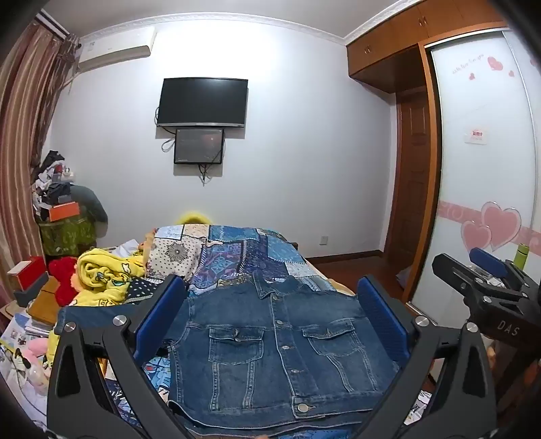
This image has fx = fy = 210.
camera proximity the spot at pixel [275, 391] vs the spot at pixel [304, 108] = the spot at pixel [275, 391]
true distance the spot at pixel [275, 391] to the spot at pixel [424, 232] = 1.31 m
the spot at pixel [147, 62] distance from viewpoint = 1.20 m
Euclidean distance the spot at pixel [163, 85] to the spot at pixel [304, 108] = 1.26 m
distance camera to the spot at pixel [413, 125] = 1.69 m
the spot at pixel [424, 232] range from camera = 1.09 m
straight-line distance the spot at pixel [358, 171] to the spot at pixel [147, 62] = 2.34 m
distance camera to the spot at pixel [358, 171] = 2.01 m
